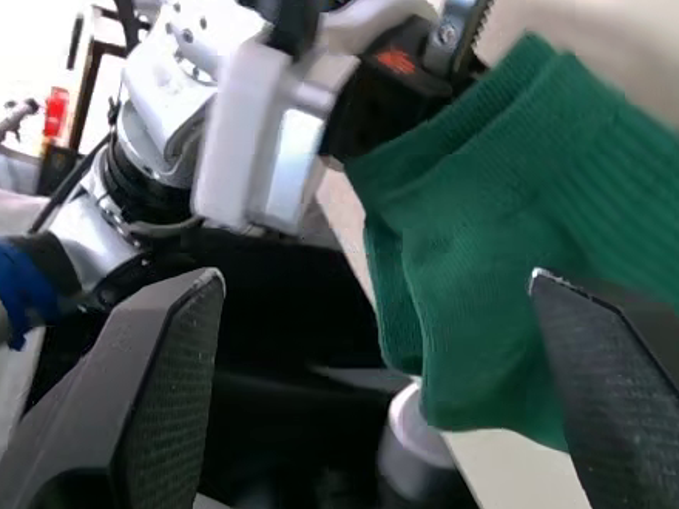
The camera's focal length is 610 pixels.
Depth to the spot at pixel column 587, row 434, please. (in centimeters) 9
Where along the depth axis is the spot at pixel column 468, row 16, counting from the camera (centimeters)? 16
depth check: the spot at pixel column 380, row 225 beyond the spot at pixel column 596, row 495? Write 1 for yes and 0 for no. 1
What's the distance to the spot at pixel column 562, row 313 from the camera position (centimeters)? 9
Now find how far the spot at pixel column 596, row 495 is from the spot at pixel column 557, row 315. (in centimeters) 3
